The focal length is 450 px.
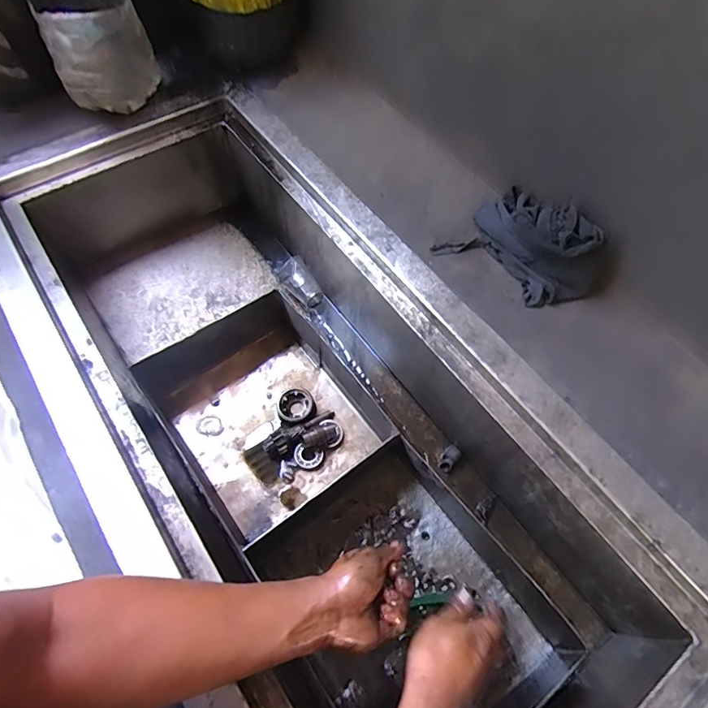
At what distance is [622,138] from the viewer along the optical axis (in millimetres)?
535

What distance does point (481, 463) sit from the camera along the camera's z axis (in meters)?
0.705

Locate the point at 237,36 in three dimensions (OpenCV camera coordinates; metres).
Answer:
(-0.209, -0.575, 0.847)

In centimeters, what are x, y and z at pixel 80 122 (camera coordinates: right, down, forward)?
(-48.4, -41.1, 83.3)

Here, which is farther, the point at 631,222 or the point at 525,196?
the point at 525,196

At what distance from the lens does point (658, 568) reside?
50.5 centimetres

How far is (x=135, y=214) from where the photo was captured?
0.929 metres

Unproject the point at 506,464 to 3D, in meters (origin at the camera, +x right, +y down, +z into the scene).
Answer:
(0.218, 0.158, 0.636)

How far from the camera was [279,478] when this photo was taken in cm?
72.1

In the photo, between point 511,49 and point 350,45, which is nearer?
point 511,49

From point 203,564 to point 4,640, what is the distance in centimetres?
24.2

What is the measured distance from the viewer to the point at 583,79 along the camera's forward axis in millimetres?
545

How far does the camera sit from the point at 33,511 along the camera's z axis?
120.4cm

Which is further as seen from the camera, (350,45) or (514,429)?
(350,45)

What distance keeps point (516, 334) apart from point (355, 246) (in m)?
0.292

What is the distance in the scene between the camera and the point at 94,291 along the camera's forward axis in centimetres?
92.5

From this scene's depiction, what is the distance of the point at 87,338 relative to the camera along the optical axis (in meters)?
0.656

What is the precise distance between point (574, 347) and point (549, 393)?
8.5 cm

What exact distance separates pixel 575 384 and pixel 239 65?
2.761 ft

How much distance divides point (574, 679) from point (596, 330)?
1.553ft

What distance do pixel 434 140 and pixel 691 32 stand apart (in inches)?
16.24

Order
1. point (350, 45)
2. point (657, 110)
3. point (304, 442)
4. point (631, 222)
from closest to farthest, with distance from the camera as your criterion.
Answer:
point (657, 110) < point (631, 222) < point (304, 442) < point (350, 45)

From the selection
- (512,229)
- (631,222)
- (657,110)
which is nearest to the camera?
(657,110)
